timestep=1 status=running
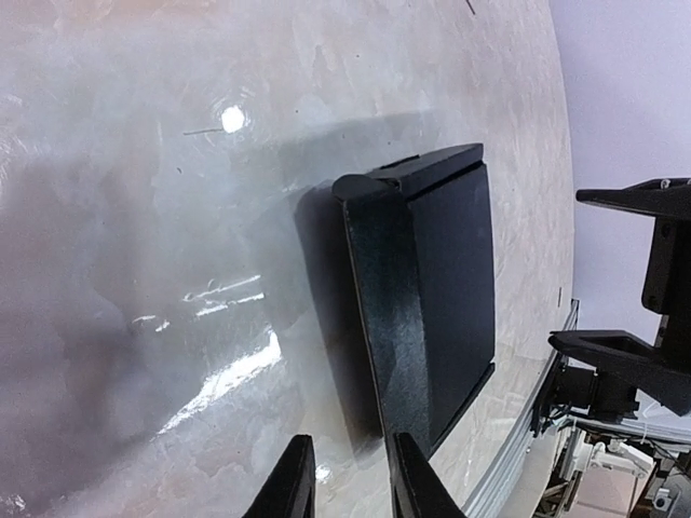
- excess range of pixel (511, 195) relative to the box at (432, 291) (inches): 5.7
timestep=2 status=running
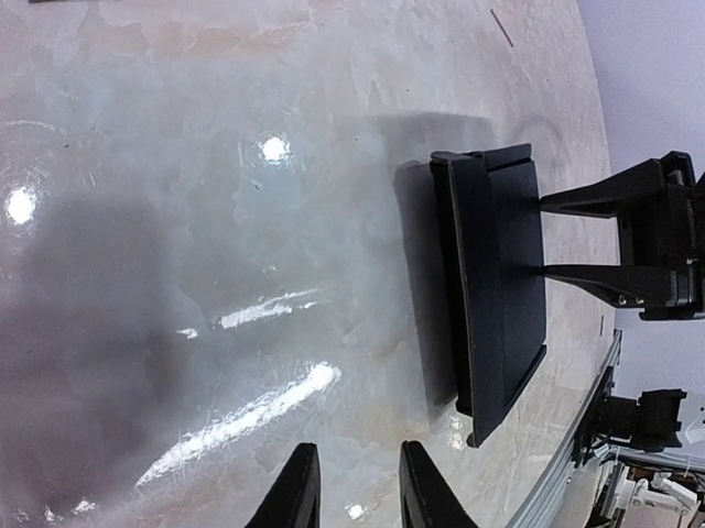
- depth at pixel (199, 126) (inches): 4.0
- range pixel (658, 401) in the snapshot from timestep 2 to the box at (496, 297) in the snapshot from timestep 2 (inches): 18.7
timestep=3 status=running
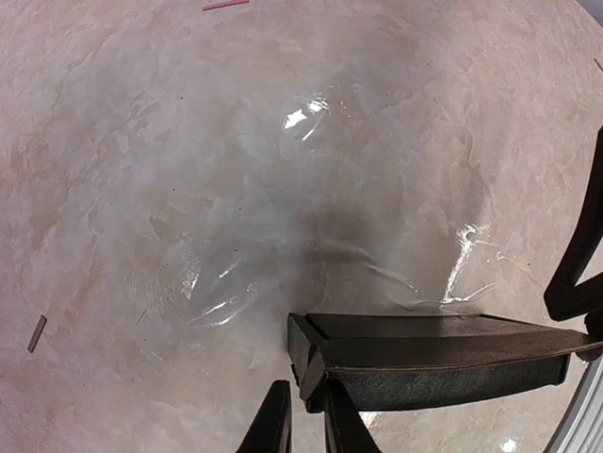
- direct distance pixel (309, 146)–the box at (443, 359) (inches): 5.6
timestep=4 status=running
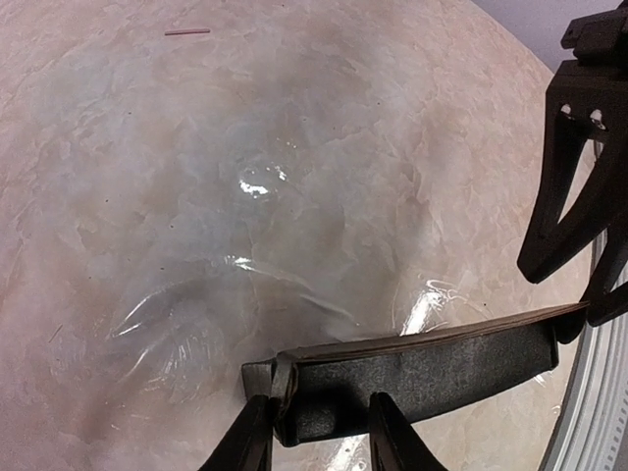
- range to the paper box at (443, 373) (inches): 4.2
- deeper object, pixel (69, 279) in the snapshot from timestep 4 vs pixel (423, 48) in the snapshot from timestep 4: pixel (423, 48) in the snapshot from timestep 4
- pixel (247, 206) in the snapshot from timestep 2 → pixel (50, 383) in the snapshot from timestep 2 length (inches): 3.1
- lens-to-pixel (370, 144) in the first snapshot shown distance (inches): 6.0
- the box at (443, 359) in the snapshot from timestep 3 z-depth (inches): 3.9
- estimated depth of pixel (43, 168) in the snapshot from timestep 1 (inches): 2.7
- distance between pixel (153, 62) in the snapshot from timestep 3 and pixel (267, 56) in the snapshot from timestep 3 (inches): 3.2
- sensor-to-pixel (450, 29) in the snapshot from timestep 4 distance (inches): 13.1
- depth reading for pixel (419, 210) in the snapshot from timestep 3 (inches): 8.0
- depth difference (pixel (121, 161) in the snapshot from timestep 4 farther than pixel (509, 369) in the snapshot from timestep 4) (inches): 2.5
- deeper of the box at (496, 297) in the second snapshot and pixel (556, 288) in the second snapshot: pixel (556, 288) in the second snapshot
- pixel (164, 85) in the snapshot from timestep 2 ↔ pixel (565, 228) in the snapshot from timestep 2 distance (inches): 13.4
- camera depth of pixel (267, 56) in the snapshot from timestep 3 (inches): 8.1
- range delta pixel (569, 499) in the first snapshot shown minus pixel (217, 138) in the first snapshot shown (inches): 106.5
